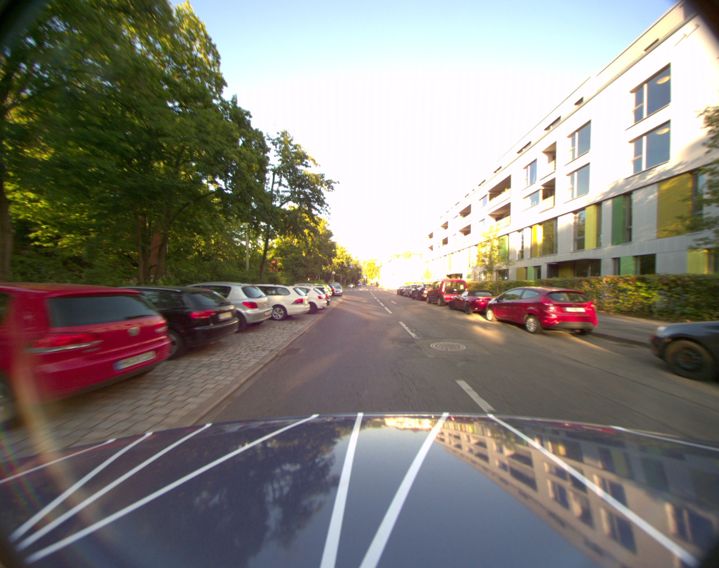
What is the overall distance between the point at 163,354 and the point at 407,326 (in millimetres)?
7404

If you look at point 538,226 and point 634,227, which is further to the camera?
point 538,226

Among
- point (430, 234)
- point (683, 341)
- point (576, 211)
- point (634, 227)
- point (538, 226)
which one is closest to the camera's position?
point (683, 341)

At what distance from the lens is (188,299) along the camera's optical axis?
5311 mm

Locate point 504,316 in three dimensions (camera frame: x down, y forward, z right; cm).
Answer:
(108, 909, 517)

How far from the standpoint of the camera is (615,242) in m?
15.5

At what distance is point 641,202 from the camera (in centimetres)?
1403

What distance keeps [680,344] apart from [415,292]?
2050 centimetres

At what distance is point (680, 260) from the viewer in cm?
1229

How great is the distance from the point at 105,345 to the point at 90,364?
0.76 feet

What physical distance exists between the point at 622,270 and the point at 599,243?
8.66 ft

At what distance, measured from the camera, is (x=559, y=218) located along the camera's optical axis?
1982cm

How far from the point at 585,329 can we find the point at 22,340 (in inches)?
419

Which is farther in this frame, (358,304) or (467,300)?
(358,304)

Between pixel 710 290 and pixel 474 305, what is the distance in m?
7.14

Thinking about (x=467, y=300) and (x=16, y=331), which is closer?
(x=16, y=331)

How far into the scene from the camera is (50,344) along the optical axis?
2.64 metres

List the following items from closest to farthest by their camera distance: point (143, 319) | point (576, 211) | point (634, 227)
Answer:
point (143, 319)
point (634, 227)
point (576, 211)

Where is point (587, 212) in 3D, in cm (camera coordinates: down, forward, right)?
(-511, 1736, 1558)

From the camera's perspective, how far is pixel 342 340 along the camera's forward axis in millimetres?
7599

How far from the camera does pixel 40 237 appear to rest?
13210mm

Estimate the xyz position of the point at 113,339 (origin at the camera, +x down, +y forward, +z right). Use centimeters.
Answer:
(65, 314, -307)

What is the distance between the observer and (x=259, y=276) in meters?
16.4
